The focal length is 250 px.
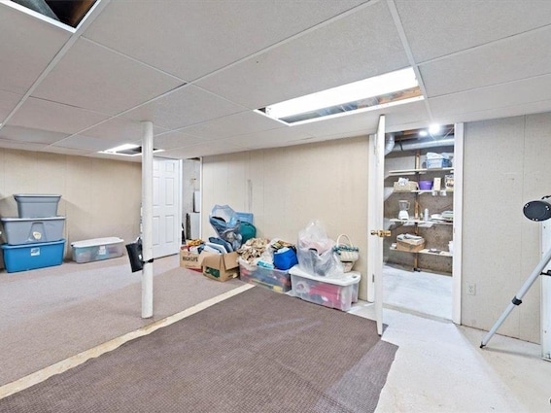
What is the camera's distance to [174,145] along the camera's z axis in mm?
3852

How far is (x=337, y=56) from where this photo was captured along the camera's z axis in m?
1.40

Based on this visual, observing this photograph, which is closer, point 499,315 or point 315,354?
point 315,354

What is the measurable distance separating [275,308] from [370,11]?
8.98ft

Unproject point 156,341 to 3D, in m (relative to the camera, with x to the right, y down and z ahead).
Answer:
(-1.04, 1.18, 2.20)

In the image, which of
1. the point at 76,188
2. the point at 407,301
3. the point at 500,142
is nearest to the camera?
the point at 500,142

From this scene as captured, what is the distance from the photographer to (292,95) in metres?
1.93

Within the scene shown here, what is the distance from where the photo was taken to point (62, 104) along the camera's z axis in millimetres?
2149

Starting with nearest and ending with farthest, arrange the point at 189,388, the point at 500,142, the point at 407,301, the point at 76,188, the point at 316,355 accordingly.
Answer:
the point at 189,388 → the point at 316,355 → the point at 500,142 → the point at 407,301 → the point at 76,188

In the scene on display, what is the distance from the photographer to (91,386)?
166 cm

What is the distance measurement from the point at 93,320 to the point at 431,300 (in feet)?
12.7

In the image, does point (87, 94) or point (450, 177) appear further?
point (450, 177)

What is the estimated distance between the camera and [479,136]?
2.53m

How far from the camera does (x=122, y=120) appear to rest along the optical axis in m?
2.57

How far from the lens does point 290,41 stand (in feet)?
4.12

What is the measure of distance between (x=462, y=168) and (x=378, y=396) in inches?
88.5

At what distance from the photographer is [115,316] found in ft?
8.59

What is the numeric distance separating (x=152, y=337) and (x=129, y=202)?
4415mm

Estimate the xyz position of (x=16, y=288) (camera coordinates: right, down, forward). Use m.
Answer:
(-3.48, 1.09, 3.34)

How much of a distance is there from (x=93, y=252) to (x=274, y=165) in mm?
3818

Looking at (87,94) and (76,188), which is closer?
(87,94)

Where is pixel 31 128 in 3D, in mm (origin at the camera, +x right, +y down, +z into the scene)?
(-2882, -917, 2951)

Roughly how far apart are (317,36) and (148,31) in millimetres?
802
